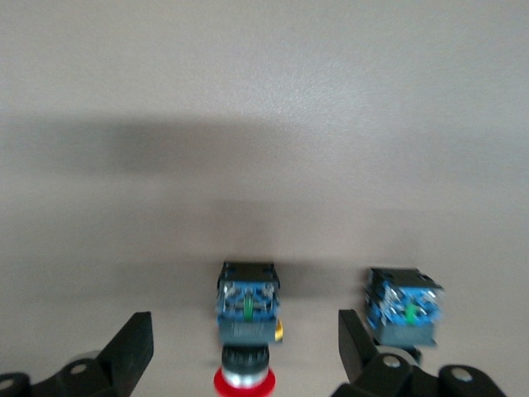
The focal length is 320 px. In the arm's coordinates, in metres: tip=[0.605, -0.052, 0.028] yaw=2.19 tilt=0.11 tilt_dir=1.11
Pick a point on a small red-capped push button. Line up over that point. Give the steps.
Small red-capped push button: pixel (245, 331)
Going straight down, the gripper lands at: (245, 304)
Gap right in the picture: about 0.000 m
Gap up in the picture: about -0.016 m
Picture right, in the arm's axes = (cos(yaw), sin(yaw)) = (cos(2.19), sin(2.19)) = (-0.580, 0.814)
Picture up, in the arm's axes = (-sin(yaw), cos(yaw)) = (-0.814, -0.580)
Move = gap right * picture right + gap up * picture up = 0.000 * (-0.580, 0.814) + (-0.016) * (-0.814, -0.580) = (0.013, 0.009) m
Target = tip + move = (0.605, -0.052) + (0.013, 0.009) = (0.618, -0.043) m
Length of the move = sqrt(0.013^2 + 0.009^2) = 0.016 m
Lined up before the move (within 0.02 m)? 0.016 < 0.02, so yes
